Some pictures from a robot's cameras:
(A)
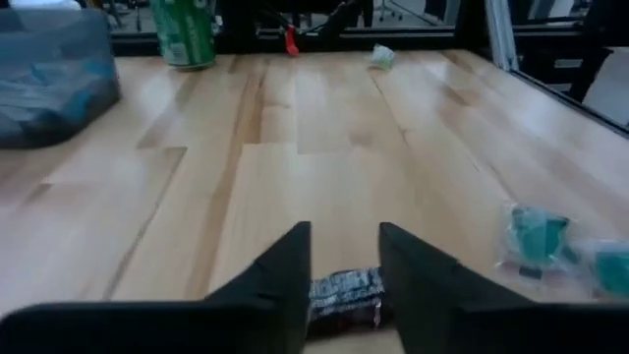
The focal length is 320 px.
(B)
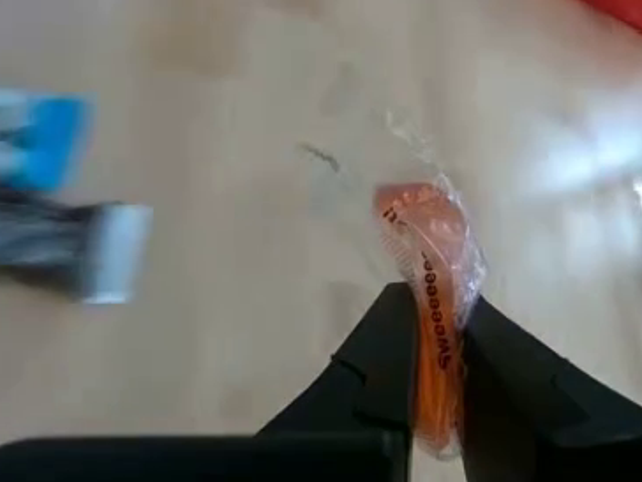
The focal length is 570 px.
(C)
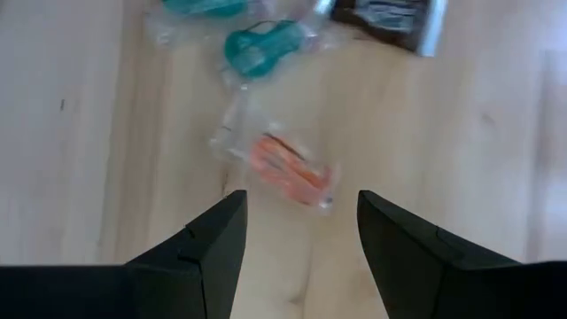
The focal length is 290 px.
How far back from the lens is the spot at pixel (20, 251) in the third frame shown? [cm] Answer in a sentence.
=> From where the picture was taken, the spot at pixel (20, 251) in the third frame shown is about 14.9 cm away.
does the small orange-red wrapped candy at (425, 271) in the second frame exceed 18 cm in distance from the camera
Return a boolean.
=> false
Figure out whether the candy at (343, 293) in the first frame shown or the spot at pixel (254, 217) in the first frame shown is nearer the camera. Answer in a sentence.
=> Between the spot at pixel (254, 217) in the first frame shown and the candy at (343, 293) in the first frame shown, the one more in the foreground is the candy at (343, 293) in the first frame shown.
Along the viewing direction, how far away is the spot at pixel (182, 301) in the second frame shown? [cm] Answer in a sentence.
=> Looking through the camera, the spot at pixel (182, 301) in the second frame shown is about 19.9 cm away.
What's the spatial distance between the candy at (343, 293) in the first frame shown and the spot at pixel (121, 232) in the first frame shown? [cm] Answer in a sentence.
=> The real-world distance between the candy at (343, 293) in the first frame shown and the spot at pixel (121, 232) in the first frame shown is approximately 12.9 cm.
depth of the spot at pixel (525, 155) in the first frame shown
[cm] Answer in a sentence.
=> In camera coordinates, the spot at pixel (525, 155) in the first frame shown has a depth of 24.1 cm.
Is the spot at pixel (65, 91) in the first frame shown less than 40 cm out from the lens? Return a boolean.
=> true
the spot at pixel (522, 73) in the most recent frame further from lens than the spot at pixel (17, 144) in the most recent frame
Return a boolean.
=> true
